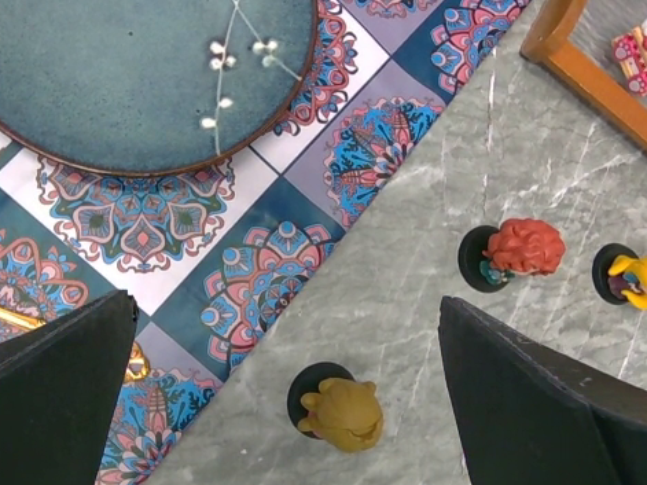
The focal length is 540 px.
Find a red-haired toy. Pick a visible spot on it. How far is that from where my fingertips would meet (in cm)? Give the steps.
Where the fingertips would meet: pixel (285, 306), depth ≈ 14.9 cm
Red-haired toy: pixel (526, 246), depth ≈ 32.6 cm
Forward = object depth − fingertip depth = 32.6 − 14.9 = 17.7 cm
Right of the fingertips ≈ 13.9 cm
Down from the fingertips ≈ -1.5 cm
Total distance = √(forward² + right² + down²) = √(17.7² + 13.9² + (-1.5)²) = 22.6 cm
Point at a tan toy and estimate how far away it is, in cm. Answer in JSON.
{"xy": [334, 410], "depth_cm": 28.8}
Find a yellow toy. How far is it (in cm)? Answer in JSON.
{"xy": [625, 276], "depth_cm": 38.3}
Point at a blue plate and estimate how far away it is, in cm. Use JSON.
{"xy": [87, 26], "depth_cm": 30.2}
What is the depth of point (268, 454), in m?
0.324
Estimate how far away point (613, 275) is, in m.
0.392
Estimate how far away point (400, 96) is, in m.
0.364
